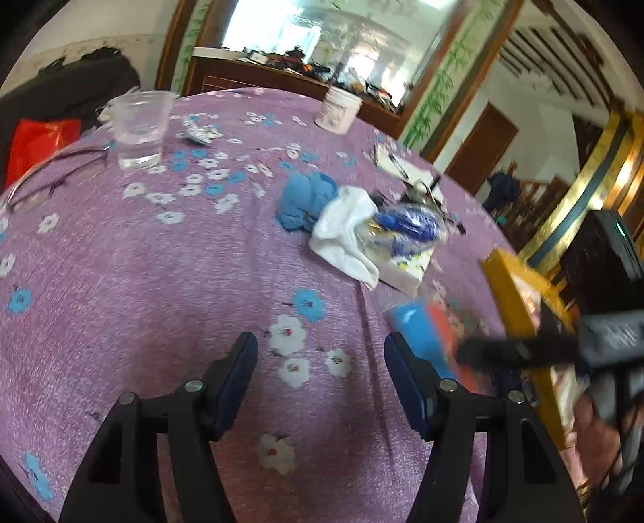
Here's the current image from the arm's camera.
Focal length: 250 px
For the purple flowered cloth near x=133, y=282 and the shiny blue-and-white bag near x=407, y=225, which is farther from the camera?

The more distant is the shiny blue-and-white bag.

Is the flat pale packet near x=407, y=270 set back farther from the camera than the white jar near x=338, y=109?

no

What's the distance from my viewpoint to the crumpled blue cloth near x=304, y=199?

Somewhere near 191 millimeters.

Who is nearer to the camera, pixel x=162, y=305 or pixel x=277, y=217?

Closer: pixel x=162, y=305

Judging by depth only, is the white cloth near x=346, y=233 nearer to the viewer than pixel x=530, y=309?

yes

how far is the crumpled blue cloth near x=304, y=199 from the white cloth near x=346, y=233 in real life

approx 43 millimeters

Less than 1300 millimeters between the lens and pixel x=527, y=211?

no

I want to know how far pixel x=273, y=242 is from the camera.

194 millimeters from the camera.

